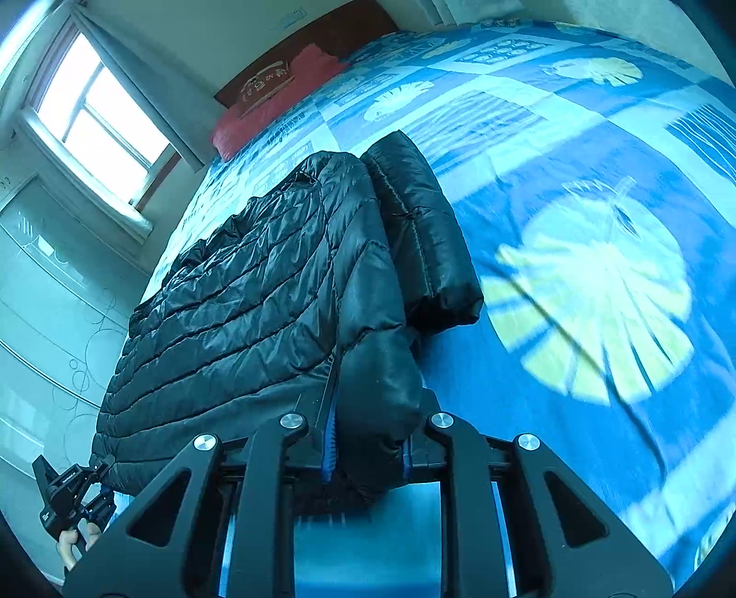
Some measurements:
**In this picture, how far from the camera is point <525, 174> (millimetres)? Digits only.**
167

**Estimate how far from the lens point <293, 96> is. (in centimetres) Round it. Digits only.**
103

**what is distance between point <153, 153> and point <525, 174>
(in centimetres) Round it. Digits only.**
241

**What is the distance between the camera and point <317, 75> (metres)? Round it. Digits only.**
1.01

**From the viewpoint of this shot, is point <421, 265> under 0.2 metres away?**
yes

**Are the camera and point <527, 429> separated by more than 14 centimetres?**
no

